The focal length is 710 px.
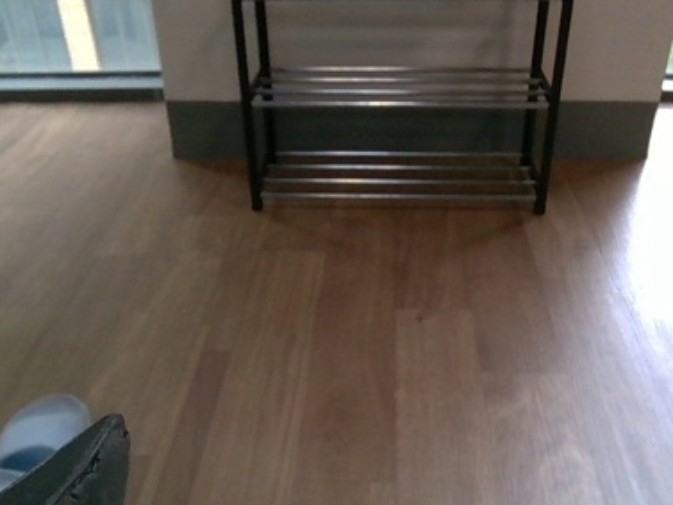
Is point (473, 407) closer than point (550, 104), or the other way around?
point (473, 407)

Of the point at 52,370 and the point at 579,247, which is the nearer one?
the point at 52,370

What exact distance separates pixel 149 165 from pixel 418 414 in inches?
34.90

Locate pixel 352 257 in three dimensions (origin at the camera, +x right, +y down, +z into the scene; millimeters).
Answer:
(26, 10, 1134)

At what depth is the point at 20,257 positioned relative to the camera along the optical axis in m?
1.159

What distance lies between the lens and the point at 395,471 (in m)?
0.750

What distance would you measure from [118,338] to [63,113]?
994mm

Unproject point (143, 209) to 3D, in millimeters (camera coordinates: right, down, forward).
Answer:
(-347, -76, 1303)

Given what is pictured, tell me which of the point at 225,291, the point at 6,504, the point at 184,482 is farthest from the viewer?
the point at 225,291

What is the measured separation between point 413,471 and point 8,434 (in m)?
0.466

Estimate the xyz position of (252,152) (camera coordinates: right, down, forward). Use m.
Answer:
(-0.149, -0.178, 1.293)

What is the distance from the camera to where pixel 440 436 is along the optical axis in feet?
2.593

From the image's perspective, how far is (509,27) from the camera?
1.318m

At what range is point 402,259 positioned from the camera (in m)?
1.124

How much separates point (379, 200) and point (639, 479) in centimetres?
71.9

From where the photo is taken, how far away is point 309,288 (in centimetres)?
105.9

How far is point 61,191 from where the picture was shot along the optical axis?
1.371 m

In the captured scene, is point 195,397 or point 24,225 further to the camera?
point 24,225

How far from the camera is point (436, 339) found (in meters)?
0.942

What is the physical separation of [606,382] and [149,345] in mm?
590

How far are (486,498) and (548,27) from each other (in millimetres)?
925

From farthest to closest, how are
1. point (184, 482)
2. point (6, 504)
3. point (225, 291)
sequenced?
point (225, 291)
point (184, 482)
point (6, 504)

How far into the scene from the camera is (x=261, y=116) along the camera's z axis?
1.428 m
